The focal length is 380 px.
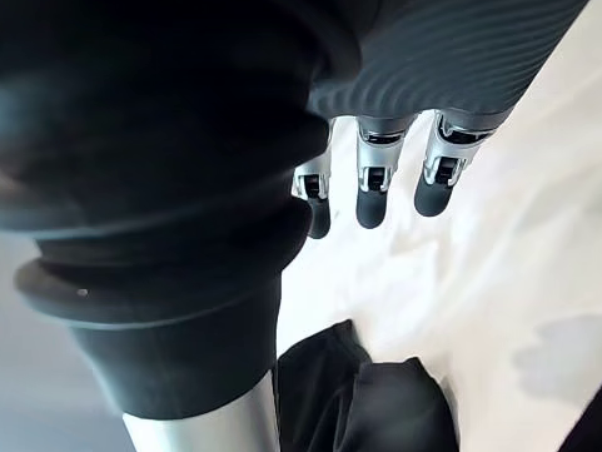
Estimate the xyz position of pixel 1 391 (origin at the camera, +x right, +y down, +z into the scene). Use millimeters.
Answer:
(-904, 502, 1163)

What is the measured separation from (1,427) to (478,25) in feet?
5.142

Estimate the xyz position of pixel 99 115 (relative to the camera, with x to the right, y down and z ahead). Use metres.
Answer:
(-0.023, -0.012, 0.044)

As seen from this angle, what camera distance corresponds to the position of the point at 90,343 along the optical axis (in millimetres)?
63

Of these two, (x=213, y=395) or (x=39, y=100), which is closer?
(x=39, y=100)

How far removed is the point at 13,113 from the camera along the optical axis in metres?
0.043

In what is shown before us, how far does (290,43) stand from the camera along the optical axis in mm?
51

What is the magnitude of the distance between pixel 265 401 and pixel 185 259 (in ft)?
0.127

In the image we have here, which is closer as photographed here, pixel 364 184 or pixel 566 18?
pixel 566 18

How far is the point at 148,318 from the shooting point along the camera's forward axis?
2.21 inches

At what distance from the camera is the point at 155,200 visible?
5.0 cm

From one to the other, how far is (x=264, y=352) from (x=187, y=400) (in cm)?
1.5

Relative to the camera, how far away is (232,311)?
0.062 metres

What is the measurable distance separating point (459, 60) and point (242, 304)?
0.199 feet

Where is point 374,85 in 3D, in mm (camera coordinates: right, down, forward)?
(16, -30, 80)

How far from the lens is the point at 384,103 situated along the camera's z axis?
88 millimetres

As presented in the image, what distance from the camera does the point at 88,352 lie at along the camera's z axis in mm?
65

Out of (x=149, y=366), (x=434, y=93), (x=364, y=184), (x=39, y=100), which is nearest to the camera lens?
(x=39, y=100)

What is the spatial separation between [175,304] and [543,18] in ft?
0.245

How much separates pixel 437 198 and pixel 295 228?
0.349 feet

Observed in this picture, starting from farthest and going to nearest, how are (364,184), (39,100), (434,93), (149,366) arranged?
(364,184), (434,93), (149,366), (39,100)

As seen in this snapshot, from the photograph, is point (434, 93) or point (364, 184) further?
point (364, 184)

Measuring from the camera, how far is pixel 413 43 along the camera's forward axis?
2.63 inches
